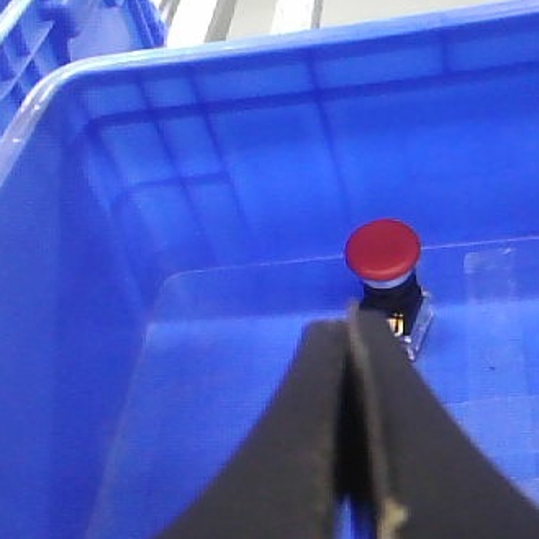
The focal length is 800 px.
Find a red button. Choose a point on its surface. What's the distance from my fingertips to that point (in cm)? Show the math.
Where the fingertips would meet: pixel (353, 378), depth: about 11.7 cm
Red button: pixel (382, 249), depth: about 40.8 cm
Ahead = object depth - fingertip depth = 40.8 - 11.7 = 29.1 cm
Right of the fingertips: about 2.2 cm
Down from the fingertips: about 1.5 cm
Distance = sqrt(ahead^2 + right^2 + down^2) = sqrt(29.1^2 + 2.2^2 + 1.5^2) = 29.2 cm
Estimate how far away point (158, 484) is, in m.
0.42
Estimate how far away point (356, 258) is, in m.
0.41
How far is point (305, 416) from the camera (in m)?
0.09
